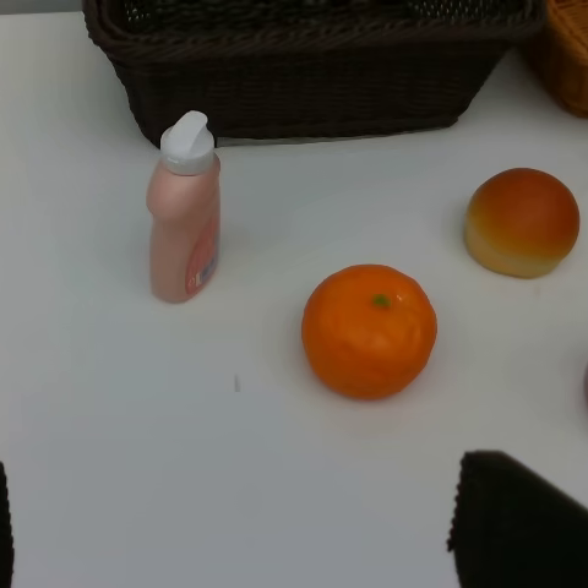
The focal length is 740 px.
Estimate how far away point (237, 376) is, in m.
0.423
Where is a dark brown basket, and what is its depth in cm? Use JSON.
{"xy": [273, 67], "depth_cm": 47.4}
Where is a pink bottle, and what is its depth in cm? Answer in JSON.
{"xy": [184, 192], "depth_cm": 38.9}
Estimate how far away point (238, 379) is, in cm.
42.2
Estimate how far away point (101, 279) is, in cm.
46.2
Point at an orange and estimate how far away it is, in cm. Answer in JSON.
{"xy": [369, 319], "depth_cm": 38.6}
